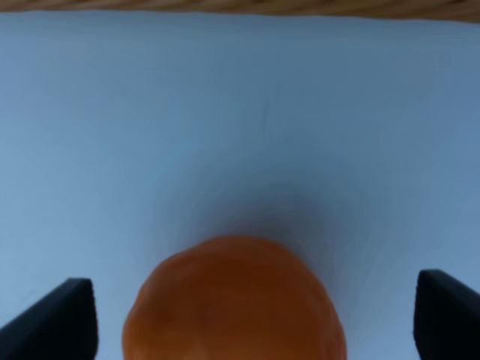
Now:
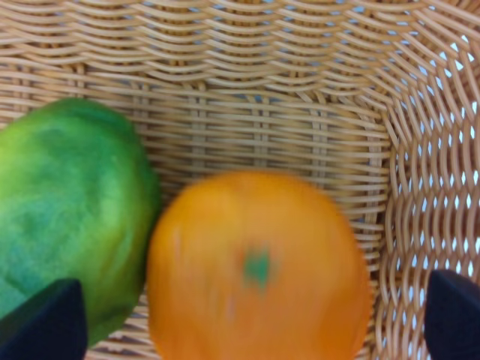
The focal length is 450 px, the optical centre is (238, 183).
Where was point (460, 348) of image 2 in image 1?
on the gripper
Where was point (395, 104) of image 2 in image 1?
out of view
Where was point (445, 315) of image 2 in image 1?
on the gripper
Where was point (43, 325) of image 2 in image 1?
on the gripper
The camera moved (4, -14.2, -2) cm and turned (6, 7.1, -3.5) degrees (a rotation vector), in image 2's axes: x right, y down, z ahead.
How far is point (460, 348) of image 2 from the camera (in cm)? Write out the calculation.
Match in image 1: it moves with the camera, so can't triangulate
Depth by eye ≈ 10.2 cm
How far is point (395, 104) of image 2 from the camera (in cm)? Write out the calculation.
Match in image 1: out of view, so can't triangulate
Depth by eye ≈ 19.2 cm
